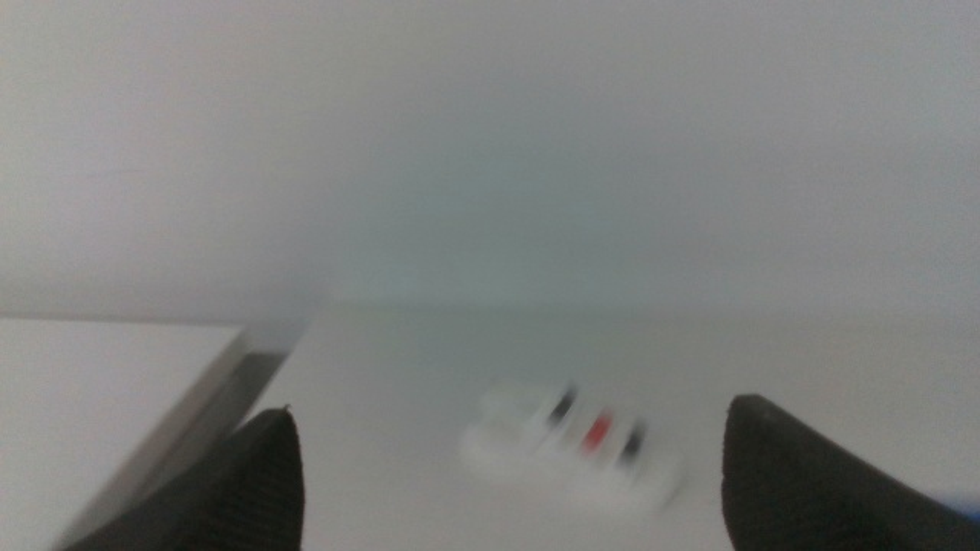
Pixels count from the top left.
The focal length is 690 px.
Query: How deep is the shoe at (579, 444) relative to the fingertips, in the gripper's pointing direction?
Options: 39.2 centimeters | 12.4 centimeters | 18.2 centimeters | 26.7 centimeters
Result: 26.7 centimeters
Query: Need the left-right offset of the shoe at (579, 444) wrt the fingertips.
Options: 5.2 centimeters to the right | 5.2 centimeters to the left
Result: 5.2 centimeters to the right
